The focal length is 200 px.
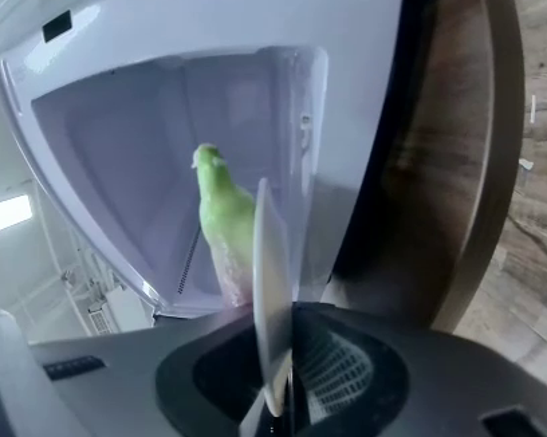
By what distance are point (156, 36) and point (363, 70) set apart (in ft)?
0.29

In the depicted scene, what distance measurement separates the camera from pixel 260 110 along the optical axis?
32.1 cm

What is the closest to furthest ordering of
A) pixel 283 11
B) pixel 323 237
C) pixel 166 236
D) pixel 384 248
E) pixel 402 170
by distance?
1. pixel 283 11
2. pixel 402 170
3. pixel 384 248
4. pixel 323 237
5. pixel 166 236

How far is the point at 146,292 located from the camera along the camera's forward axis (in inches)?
9.25

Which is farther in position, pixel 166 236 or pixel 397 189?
pixel 166 236

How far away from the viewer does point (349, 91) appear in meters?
0.08

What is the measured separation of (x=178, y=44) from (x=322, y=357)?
150mm

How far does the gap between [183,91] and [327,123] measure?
29.8 cm

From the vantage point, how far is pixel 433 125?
0.07m

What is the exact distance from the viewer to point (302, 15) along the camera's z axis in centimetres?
5.4

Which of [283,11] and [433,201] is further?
[433,201]

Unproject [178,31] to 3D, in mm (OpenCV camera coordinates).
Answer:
(-39, -73, 57)

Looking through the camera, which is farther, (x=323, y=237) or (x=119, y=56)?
(x=323, y=237)

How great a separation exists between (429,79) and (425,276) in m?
0.09

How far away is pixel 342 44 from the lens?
0.06 metres

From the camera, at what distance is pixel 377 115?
8.3cm

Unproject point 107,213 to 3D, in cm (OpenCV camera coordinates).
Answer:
(-15.0, -0.1, 15.6)

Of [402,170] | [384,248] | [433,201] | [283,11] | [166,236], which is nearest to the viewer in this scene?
[283,11]

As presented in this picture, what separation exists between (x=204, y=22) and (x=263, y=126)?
0.30 meters

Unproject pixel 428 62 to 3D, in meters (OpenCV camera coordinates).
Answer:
(0.070, -0.070, 0.061)

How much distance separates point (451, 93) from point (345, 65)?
0.151 feet

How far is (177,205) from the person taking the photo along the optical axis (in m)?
0.31

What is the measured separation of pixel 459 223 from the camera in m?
0.06
